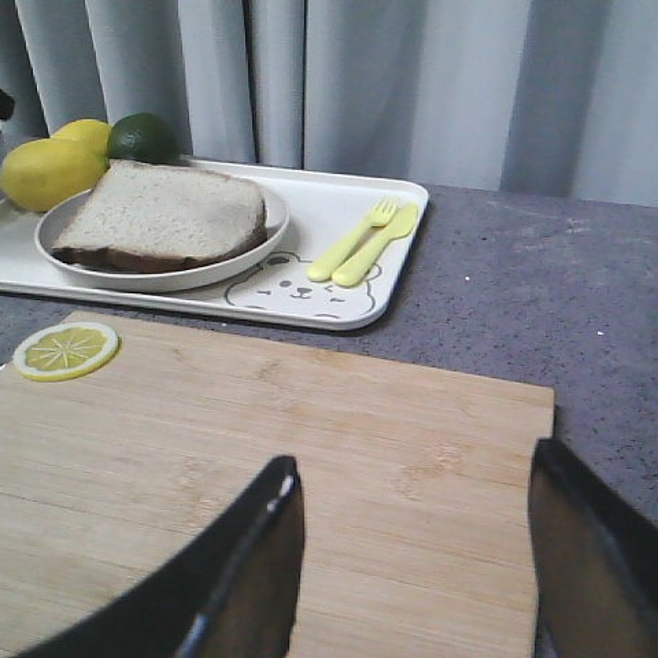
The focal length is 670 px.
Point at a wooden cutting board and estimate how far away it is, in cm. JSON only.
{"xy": [106, 466], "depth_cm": 34.6}
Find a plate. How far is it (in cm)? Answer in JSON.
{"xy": [167, 281], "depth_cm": 48.7}
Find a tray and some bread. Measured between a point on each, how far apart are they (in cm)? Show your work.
Tray: at (273, 291), depth ≈ 51.7 cm
Bread: at (152, 218), depth ≈ 51.2 cm
Offset across the image ≈ 10.5 cm
Depth offset = 51.7 − 51.2 = 0.5 cm
Straight-line distance = √(offset across the image² + depth offset²) = √(10.5² + 0.5²) = 10.5 cm
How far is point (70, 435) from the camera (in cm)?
36.4
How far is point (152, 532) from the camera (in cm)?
31.3
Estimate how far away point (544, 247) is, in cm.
60.4
